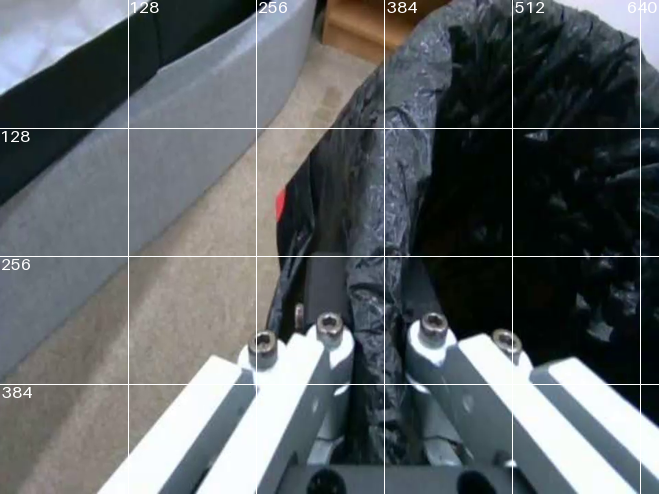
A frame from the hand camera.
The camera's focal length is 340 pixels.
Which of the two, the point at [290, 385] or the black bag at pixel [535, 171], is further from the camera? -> black bag at pixel [535, 171]
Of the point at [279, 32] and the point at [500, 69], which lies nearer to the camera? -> point at [500, 69]
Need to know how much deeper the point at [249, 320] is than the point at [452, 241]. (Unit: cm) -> 28.3
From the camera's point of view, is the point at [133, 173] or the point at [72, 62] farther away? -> point at [133, 173]
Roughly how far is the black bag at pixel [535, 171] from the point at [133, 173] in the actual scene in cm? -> 46.7
